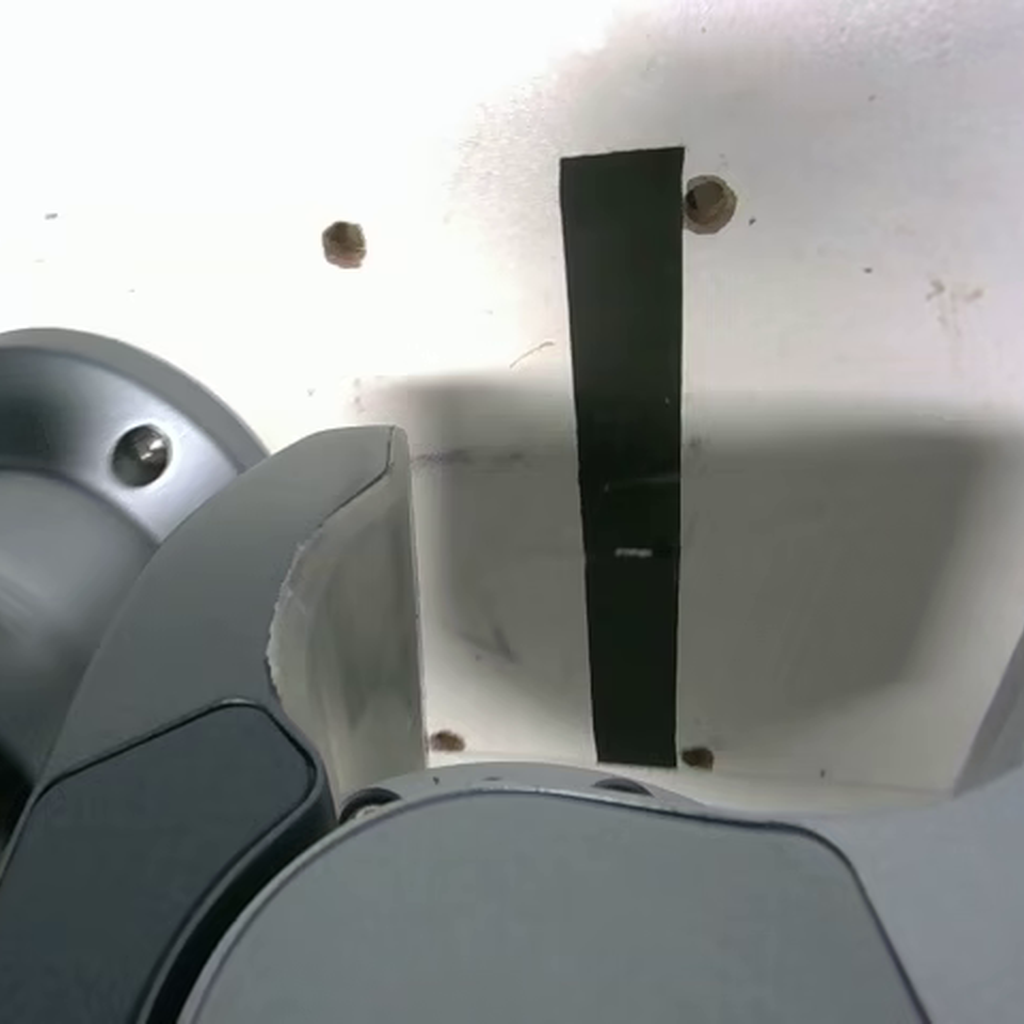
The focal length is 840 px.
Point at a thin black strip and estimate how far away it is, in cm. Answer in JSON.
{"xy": [617, 197], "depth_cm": 14.0}
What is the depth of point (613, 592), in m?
0.186
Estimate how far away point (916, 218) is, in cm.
13.1
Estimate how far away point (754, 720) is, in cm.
19.7
